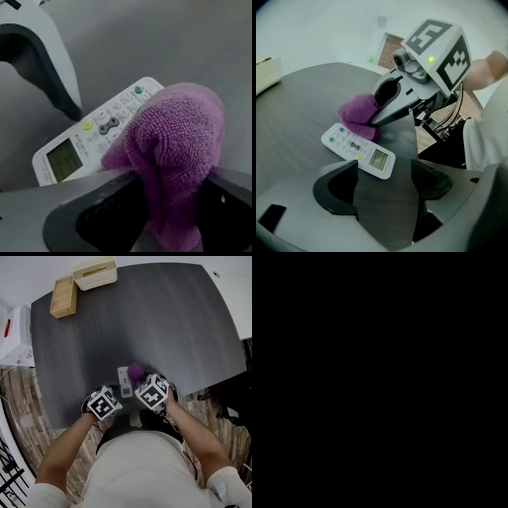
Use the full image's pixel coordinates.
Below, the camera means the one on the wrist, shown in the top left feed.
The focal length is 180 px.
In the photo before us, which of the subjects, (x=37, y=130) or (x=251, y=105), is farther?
(x=37, y=130)

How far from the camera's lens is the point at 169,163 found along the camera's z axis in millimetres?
84

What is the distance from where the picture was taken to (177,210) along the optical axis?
0.09 m

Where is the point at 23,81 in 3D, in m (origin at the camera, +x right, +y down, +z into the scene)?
(-0.155, -0.058, 0.250)

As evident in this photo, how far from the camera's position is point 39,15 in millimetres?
118

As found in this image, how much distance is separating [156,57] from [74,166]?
0.500 ft

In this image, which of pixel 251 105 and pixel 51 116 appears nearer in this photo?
pixel 251 105

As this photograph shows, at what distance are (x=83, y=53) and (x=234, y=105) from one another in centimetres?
21.2

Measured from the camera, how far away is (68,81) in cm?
14.3

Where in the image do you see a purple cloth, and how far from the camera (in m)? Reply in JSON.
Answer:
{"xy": [173, 160], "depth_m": 0.082}

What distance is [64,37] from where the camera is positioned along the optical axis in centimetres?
28.0

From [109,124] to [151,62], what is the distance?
100mm

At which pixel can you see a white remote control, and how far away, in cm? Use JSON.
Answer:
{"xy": [91, 130], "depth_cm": 15.5}

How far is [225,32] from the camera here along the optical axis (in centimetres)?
19.3

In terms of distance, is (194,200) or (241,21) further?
(241,21)

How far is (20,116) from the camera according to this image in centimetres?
21.6

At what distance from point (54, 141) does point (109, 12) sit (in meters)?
0.26

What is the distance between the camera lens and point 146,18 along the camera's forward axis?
0.25m

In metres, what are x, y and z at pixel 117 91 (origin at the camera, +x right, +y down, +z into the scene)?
(-0.010, -0.038, 0.194)
